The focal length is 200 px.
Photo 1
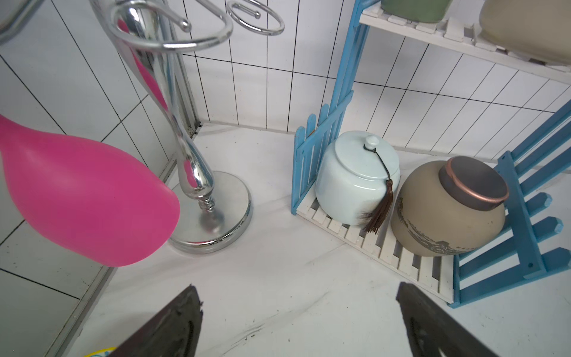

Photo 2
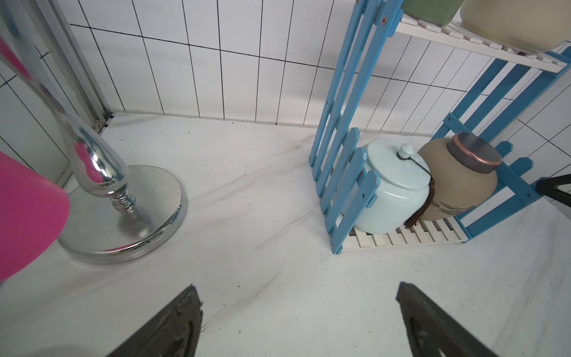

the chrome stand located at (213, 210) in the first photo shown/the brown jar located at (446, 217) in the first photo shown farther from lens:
The chrome stand.
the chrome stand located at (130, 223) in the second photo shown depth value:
26.7 cm.
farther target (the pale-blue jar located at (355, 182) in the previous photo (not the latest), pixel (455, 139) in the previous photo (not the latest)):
Pixel (455, 139) in the previous photo (not the latest).
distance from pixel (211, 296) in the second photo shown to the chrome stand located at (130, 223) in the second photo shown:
14.3 cm.
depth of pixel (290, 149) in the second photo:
45.7 cm.
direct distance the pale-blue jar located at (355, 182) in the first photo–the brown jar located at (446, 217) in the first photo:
11.5 cm.
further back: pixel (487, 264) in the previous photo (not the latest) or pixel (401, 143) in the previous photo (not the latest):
Pixel (401, 143) in the previous photo (not the latest).
